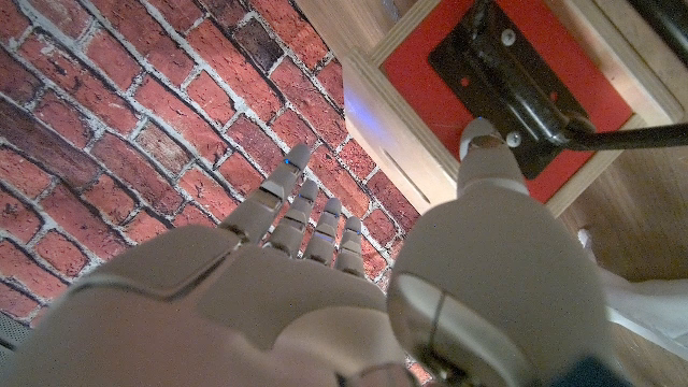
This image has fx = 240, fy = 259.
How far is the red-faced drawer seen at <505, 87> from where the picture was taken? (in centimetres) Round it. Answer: I'd say 12 centimetres.
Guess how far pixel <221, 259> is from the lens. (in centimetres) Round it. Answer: Estimated at 7 centimetres.
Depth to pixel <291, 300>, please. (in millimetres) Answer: Maybe 61 millimetres.
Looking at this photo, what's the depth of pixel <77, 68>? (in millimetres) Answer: Approximately 430 millimetres.
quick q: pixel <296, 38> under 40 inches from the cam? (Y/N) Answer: Y
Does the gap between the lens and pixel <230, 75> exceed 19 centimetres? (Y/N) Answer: Y
